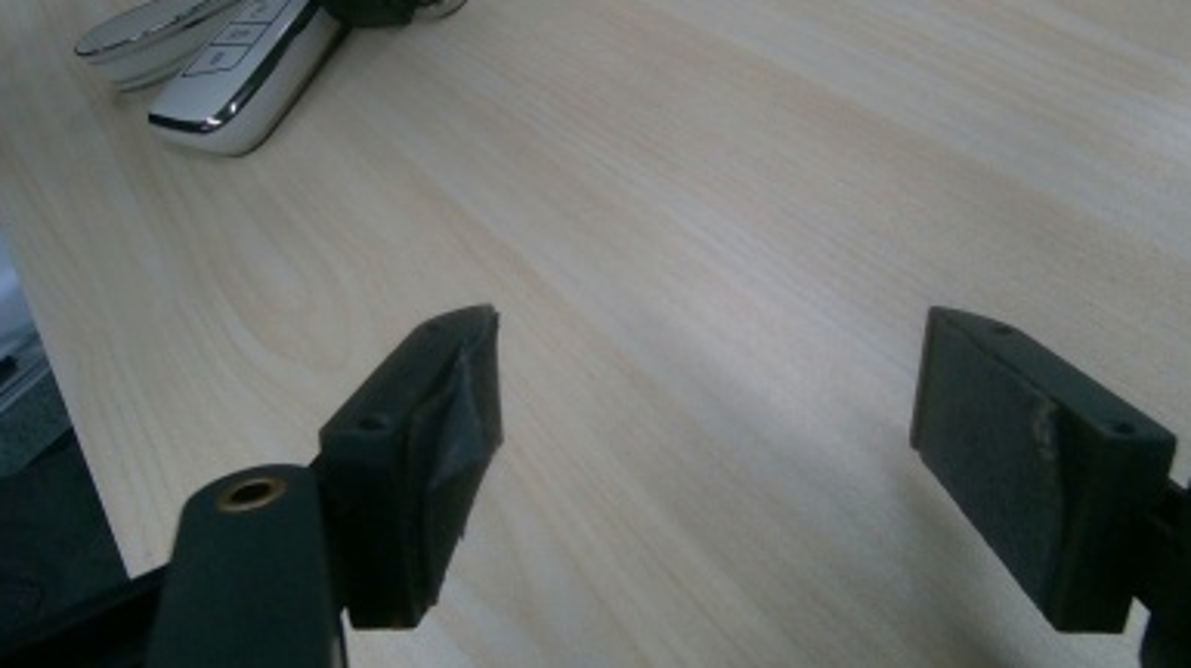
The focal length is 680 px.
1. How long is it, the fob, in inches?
2.4 inches
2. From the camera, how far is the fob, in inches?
8.0 inches
